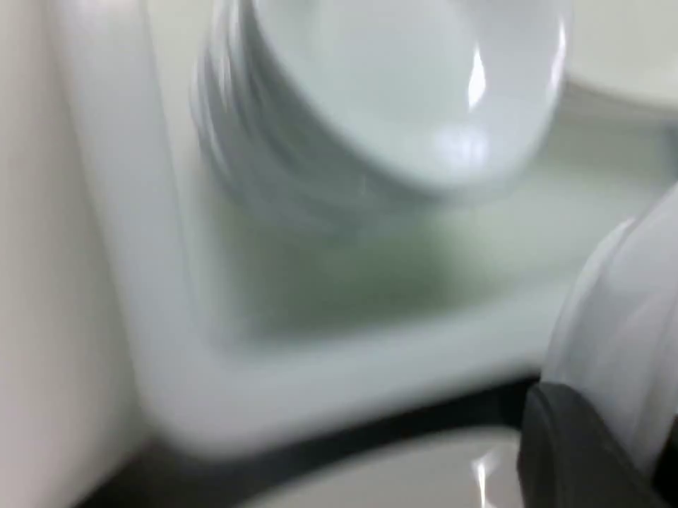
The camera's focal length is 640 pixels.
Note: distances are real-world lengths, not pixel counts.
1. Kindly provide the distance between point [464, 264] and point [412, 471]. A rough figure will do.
About 5 inches, straight-line.
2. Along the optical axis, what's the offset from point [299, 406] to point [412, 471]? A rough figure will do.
About 6 inches further away.
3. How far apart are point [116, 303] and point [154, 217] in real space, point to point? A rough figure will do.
Looks like 6 inches.
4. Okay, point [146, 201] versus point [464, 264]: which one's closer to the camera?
Point [146, 201] is the nearer one.
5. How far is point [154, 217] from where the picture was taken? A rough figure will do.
8 inches.
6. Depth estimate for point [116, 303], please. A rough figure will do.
13 inches from the camera.
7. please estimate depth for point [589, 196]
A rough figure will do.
17 inches or so.
